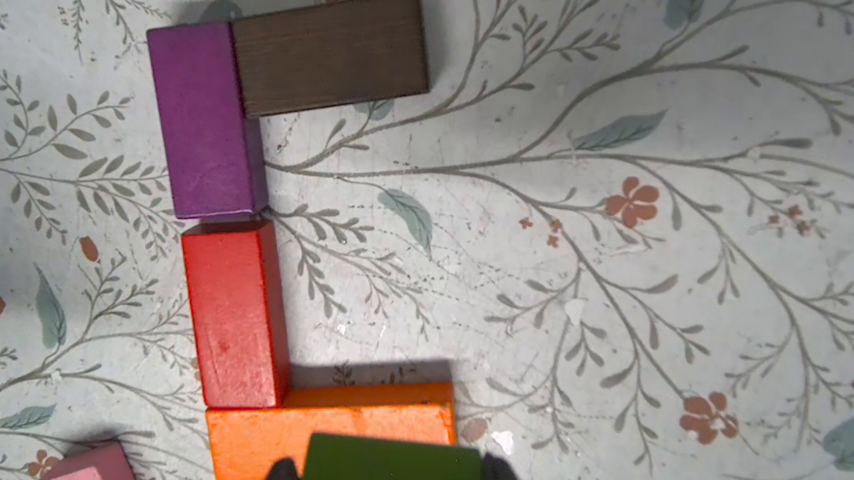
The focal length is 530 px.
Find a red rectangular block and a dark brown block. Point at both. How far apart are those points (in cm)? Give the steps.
Red rectangular block: at (227, 252), depth ≈ 17.9 cm
Dark brown block: at (342, 53), depth ≈ 16.3 cm
Difference in the image plane ≈ 7.1 cm
Depth difference = 17.9 − 16.3 = 1.6 cm
Distance = √(difference in the image plane² + depth difference²) = √(7.1² + 1.6²) = 7.3 cm
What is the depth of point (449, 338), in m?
0.188
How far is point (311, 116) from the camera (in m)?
0.182
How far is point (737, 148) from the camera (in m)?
0.167
